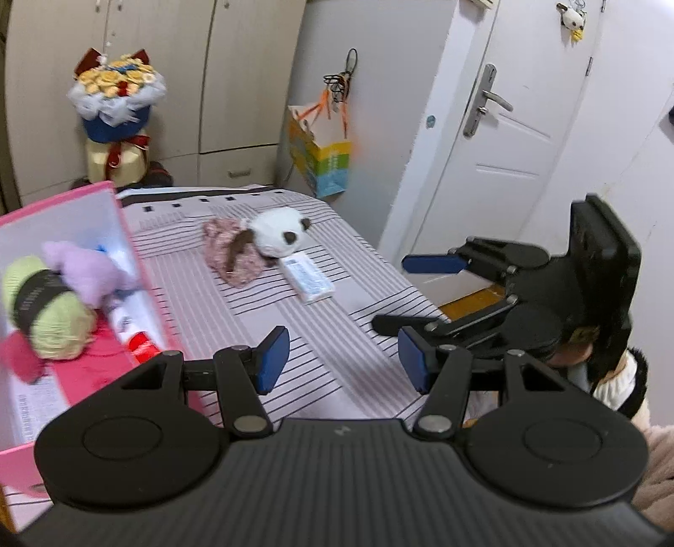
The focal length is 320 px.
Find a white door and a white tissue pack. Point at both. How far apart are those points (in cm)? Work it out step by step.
White door: at (497, 139), depth ≈ 86.4 cm
White tissue pack: at (308, 278), depth ≈ 40.2 cm
Offset in the image plane ≈ 68.0 cm
Depth offset = 86.4 − 40.2 = 46.2 cm
Distance = √(offset in the image plane² + depth offset²) = √(68.0² + 46.2²) = 82.2 cm
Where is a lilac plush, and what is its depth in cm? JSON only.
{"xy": [91, 269], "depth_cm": 23.0}
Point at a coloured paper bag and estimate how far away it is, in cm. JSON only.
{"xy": [322, 156], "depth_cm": 82.5}
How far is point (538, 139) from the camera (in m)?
0.99
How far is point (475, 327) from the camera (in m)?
0.19
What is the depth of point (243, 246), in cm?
38.0
